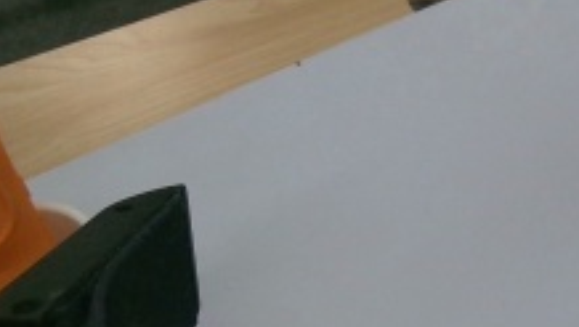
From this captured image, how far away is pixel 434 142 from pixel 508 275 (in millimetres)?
94

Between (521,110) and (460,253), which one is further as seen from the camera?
(521,110)

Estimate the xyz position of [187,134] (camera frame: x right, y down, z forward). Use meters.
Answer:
(-0.056, -0.016, 0.340)

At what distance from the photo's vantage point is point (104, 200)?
313 millimetres

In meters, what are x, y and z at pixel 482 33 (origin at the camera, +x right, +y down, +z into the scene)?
(0.139, -0.095, 0.408)

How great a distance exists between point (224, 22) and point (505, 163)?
22.0cm

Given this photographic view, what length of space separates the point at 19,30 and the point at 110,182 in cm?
119.4

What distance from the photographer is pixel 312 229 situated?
0.305 m

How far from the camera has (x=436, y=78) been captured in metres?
0.378

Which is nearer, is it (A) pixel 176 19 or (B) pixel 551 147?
(B) pixel 551 147

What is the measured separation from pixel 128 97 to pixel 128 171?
73 millimetres

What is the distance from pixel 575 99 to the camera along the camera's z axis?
1.227 ft

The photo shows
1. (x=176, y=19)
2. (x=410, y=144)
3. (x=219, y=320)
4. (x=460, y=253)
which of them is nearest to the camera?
(x=219, y=320)

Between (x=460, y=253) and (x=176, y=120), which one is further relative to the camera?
(x=176, y=120)

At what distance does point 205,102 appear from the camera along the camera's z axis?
1.250 feet

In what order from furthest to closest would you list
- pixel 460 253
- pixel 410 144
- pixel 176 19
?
1. pixel 176 19
2. pixel 410 144
3. pixel 460 253

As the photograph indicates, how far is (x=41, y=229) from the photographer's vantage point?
18.4 cm

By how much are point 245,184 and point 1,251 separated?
0.154m

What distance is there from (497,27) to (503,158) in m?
0.123

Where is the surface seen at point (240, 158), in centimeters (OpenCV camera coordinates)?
(-2.6, -0.2, 33.2)

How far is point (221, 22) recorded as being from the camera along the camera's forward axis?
428 millimetres

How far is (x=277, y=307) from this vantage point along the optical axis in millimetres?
279

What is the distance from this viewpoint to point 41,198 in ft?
1.022
